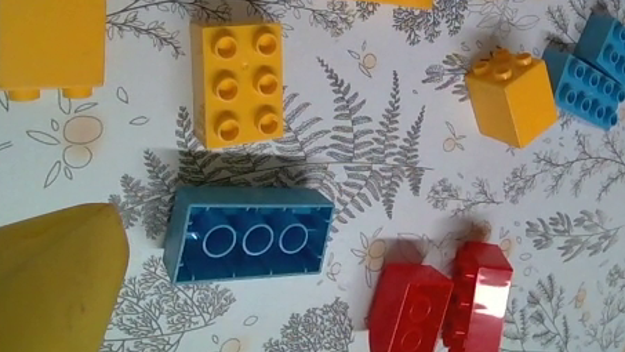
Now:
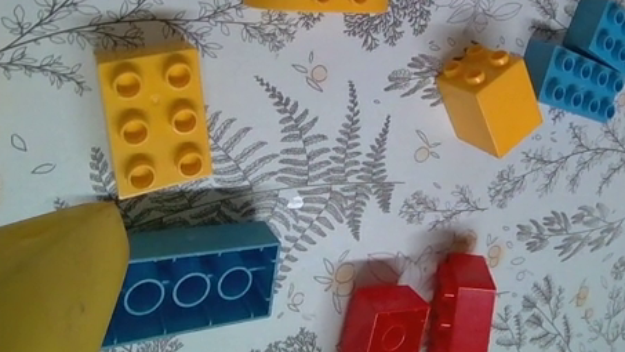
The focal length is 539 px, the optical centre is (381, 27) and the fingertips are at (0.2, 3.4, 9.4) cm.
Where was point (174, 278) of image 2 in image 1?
[244, 227]
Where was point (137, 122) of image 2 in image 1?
[230, 81]
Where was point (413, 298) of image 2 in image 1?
[437, 276]
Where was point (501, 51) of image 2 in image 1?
[524, 54]
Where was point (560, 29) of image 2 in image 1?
[571, 43]
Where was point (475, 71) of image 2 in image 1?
[502, 68]
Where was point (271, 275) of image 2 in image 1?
[323, 235]
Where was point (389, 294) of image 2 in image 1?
[417, 270]
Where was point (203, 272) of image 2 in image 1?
[269, 224]
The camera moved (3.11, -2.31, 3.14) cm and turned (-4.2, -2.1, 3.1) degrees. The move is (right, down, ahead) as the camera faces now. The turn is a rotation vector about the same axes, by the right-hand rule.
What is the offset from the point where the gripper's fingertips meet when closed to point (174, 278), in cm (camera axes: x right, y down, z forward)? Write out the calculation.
In image 1: (244, 227)
Lens distortion: small
With the camera's turn undone = (244, 227) rotated by (4.2, 2.1, -3.1) degrees = (277, 188)
Parallax in x = 277 - 174 = 103 px
Pixels from centre = 277 - 381 = -104 px
Depth = (focal length × move right - pixels from centre × move ahead) / parallax = (539 × 3.11 - (-104) × 3.14) / 103 = (1676.29 - (-326.56)) / 103 = 2002.85 / 103 = 19.4 cm
Right of the camera ≈ -7.6 cm
Down from the camera ≈ 9.2 cm
Offset = (right, down, depth) - fingertips = (-7.6, 9.2, 19.4) - (0.2, 3.4, 9.4) = (-7.8, 5.8, 10.0) cm
Between the fingers? no
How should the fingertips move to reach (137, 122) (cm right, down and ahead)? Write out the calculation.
In image 1: (230, 81)
Lens distortion: small
With the camera's turn undone = (230, 81) rotated by (4.2, 2.1, -3.1) degrees = (254, 48)
Parallax in x = 254 - 137 = 117 px
Pixels from centre = 254 - 381 = -127 px
Depth = (focal length × move right - pixels from centre × move ahead) / parallax = (539 × 3.11 - (-127) × 3.14) / 117 = (1676.29 - (-398.78)) / 117 = 2075.07 / 117 = 17.7 cm
Right of the camera = (x - centre x) × depth / focal length = (137 - 381) × 17.7 / 539 = -8.0 cm
Down from the camera = (y - centre y) × depth / focal length = (122 - 27) × 17.7 / 539 = 3.1 cm
Offset = (right, down, depth) - fingertips = (-8.0, 3.1, 17.7) - (0.2, 3.4, 9.4) = (-8.2, -0.3, 8.3) cm
Between the fingers? no
